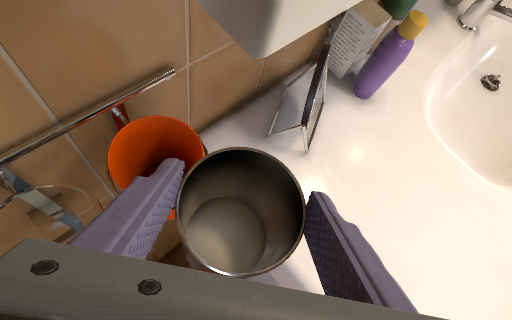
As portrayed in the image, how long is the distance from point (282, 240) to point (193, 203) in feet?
0.25

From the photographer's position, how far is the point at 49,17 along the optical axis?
20.8 cm

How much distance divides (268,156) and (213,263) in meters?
0.11

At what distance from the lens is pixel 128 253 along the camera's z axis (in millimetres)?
95

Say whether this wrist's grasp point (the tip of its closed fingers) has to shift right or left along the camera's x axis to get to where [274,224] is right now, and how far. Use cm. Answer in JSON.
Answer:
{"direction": "right", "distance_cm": 2.1}

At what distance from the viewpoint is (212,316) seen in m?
0.06

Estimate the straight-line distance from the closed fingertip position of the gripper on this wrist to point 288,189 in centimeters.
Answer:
3.3

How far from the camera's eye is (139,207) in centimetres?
11.3

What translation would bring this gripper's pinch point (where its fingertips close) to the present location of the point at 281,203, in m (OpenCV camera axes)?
(0.025, 0.011, 0.036)

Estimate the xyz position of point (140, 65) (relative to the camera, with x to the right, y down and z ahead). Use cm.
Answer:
(-11.4, -9.4, 30.5)

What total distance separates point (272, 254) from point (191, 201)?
0.232ft

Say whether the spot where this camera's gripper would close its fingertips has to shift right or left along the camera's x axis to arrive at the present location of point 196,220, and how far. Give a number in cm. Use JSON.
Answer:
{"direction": "left", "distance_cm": 4.4}

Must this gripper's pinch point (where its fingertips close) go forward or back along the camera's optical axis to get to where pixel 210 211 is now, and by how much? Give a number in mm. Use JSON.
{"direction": "forward", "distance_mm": 84}

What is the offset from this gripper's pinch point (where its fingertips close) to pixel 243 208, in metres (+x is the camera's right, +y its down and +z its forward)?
(-0.004, 0.023, 0.091)

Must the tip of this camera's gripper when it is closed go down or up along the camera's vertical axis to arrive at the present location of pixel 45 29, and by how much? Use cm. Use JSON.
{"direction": "up", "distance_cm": 11.0}

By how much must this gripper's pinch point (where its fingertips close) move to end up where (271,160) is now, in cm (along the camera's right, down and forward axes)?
(1.7, -2.0, 1.0)

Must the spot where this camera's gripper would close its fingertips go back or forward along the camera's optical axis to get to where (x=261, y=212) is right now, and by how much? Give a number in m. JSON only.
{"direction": "forward", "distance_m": 0.084}

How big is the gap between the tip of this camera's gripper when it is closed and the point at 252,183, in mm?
53

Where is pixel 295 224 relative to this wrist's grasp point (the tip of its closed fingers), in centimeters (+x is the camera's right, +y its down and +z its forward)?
(3.1, 2.0, 0.8)

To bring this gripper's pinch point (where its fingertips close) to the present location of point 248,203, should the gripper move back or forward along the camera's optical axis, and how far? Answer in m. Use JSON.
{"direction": "forward", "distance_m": 0.093}
